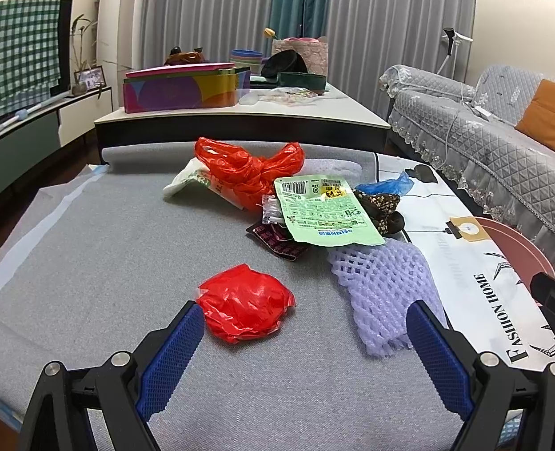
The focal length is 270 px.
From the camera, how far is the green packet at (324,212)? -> Depth: 30.6 centimeters.
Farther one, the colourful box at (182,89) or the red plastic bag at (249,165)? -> My answer is the colourful box.
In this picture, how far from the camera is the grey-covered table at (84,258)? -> Maybe 26.9 centimeters.
